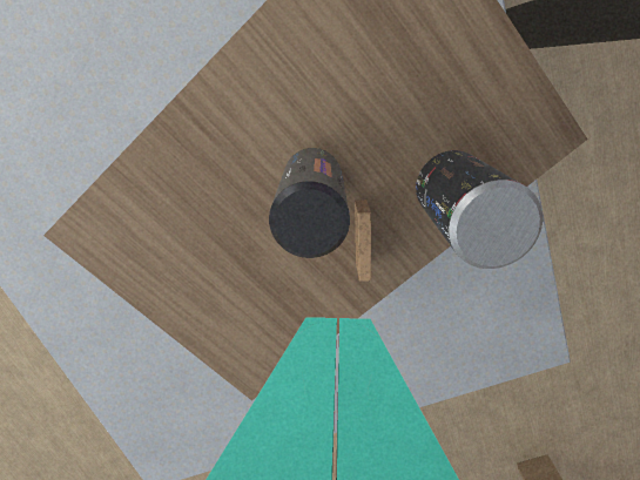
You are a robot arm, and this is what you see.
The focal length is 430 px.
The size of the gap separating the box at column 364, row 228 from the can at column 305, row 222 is 0.02 meters.
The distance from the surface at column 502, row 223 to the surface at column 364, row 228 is 0.12 meters.
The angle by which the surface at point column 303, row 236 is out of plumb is 90°.
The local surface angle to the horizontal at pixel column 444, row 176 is 90°.
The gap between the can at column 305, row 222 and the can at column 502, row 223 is 0.07 meters.
